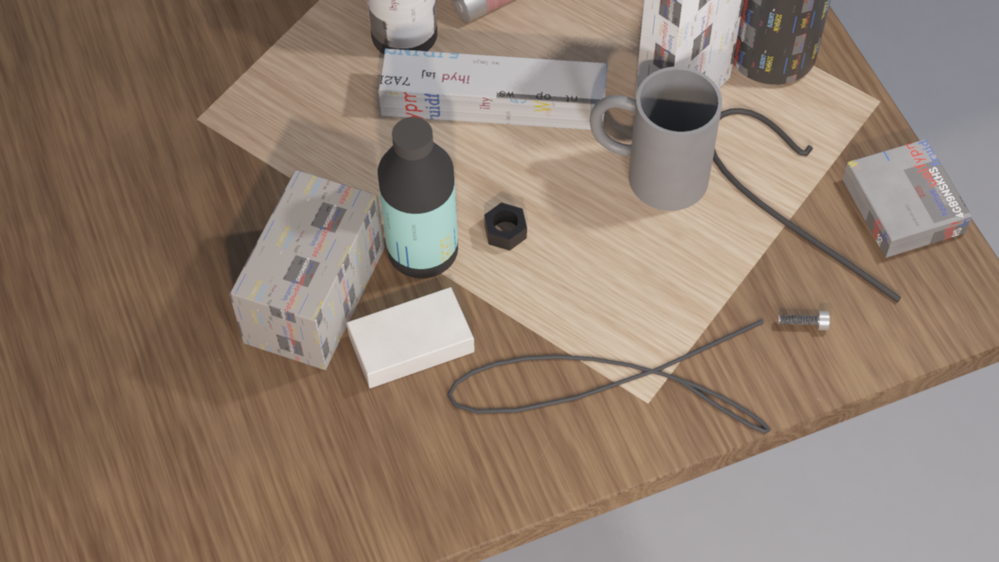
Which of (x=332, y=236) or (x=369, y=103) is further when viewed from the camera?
(x=369, y=103)

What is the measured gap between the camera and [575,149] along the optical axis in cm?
139.3

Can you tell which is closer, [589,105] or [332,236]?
[332,236]

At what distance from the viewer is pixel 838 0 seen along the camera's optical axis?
2.629 m

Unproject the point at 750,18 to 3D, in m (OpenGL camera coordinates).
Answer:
(0.207, 0.217, -1.365)

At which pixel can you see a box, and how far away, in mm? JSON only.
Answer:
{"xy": [906, 197], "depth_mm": 1332}

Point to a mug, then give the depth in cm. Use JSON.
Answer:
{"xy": [660, 152], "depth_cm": 129.4}

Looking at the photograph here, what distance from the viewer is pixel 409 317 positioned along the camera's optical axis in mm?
1282

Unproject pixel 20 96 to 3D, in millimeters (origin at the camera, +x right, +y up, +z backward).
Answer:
(-414, 159, -1428)

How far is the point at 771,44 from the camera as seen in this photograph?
4.511ft

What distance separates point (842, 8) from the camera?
8.593 feet

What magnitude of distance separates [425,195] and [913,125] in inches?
57.00

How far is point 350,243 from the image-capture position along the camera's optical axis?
1.254m

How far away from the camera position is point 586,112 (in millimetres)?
1382

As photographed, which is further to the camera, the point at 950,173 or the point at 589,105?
the point at 950,173

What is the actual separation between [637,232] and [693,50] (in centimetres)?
15.3

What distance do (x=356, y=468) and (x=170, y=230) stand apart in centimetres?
26.9

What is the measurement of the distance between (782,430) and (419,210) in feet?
1.056

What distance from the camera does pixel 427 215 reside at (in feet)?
4.105
